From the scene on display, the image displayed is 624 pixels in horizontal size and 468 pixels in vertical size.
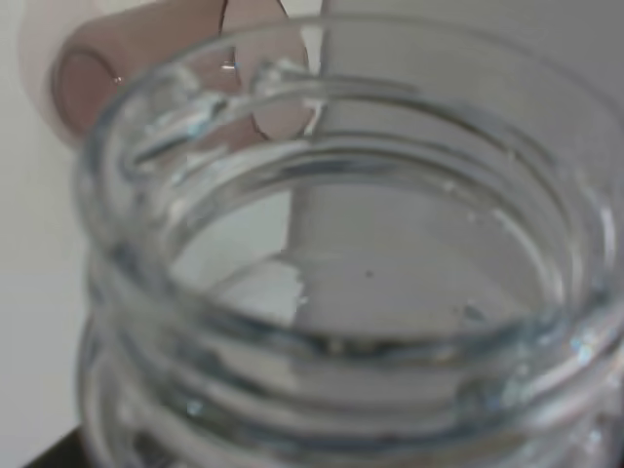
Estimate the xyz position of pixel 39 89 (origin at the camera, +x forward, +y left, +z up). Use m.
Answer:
(0.280, 0.128, 0.068)

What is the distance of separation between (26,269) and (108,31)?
0.117m

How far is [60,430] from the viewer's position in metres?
0.294

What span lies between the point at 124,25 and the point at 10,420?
187mm

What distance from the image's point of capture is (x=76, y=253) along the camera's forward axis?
304mm

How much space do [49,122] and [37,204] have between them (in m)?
0.040

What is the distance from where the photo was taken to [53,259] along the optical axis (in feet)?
0.969

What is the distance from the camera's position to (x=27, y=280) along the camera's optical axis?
28.3 cm

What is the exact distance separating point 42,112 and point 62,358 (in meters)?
0.120

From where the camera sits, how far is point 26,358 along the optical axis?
0.281 m

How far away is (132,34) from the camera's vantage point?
0.273 m

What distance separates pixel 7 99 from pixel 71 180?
0.150 ft

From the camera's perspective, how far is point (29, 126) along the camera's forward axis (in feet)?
0.935

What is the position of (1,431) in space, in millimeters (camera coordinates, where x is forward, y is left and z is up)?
(268, 140, -88)

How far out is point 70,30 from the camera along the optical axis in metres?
0.282

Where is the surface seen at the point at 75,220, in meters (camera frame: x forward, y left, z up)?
(0.302, 0.120, 0.007)

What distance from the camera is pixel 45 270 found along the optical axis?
0.291 meters
